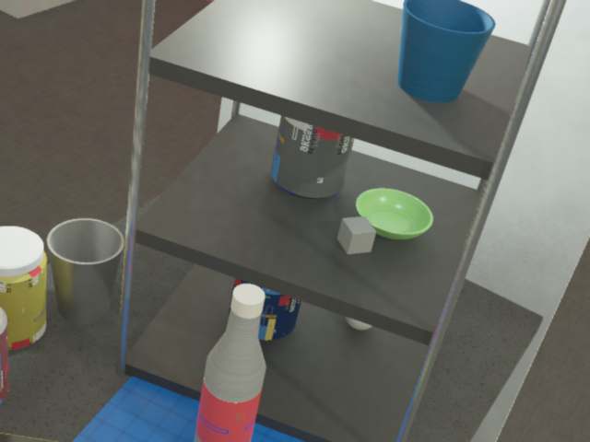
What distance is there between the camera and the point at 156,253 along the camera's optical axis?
1210 millimetres

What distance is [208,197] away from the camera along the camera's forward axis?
96.5 cm

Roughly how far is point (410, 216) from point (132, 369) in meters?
0.369

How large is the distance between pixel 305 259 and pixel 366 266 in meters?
0.065

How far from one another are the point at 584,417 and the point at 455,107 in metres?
1.488

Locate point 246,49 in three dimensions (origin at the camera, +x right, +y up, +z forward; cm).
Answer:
(-4.7, 16.5, 83.2)

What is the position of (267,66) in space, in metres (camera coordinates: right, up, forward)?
(-0.025, 0.144, 0.808)

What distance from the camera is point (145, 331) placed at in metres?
1.057

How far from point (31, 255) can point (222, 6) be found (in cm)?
34.7

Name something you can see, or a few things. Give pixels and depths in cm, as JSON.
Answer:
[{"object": "bowl", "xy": [395, 213], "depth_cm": 99.5}]

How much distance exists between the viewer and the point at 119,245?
105.9 cm

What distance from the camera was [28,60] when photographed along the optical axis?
304.8cm

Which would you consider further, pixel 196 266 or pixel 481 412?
pixel 196 266

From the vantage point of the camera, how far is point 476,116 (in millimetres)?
797

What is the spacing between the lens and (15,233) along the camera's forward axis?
99.4 cm

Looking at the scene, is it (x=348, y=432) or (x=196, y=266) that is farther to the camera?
(x=196, y=266)

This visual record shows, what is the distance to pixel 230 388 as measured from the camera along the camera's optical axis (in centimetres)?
84.5

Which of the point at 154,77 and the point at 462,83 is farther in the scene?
the point at 154,77
